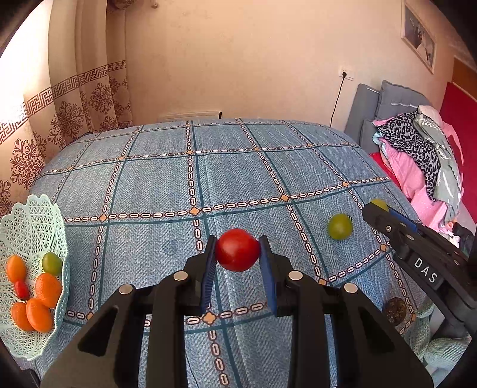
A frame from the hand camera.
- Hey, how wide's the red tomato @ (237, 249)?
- That'd be about 2.7 centimetres.
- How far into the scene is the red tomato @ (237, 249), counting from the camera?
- It's 10.6 centimetres away.
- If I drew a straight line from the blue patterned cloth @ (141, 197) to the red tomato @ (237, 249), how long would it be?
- Roughly 18.3 centimetres in a straight line.
